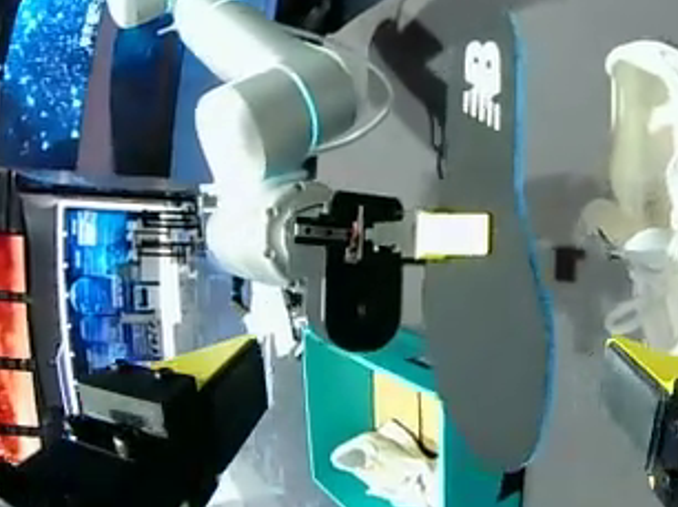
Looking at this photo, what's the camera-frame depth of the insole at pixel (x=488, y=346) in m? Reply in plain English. The camera sees the insole at pixel (x=488, y=346) at a depth of 0.229 metres.
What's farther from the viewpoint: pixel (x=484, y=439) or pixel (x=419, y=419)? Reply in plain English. Of pixel (x=484, y=439) and pixel (x=419, y=419), the one farther from the camera is pixel (x=419, y=419).
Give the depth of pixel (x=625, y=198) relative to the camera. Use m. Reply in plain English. Pixel (x=625, y=198) has a depth from the camera of 0.328 metres.
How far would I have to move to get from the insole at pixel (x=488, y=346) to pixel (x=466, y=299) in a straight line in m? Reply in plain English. Straight-line distance, the insole at pixel (x=488, y=346) to pixel (x=466, y=299): 0.029 metres.
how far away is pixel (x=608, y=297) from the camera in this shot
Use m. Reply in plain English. The depth at pixel (x=608, y=297) is 0.432 metres.
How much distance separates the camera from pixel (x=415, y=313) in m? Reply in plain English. Pixel (x=415, y=313) appears at a camera distance of 0.741 metres.
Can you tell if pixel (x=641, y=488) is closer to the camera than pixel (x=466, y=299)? Nope
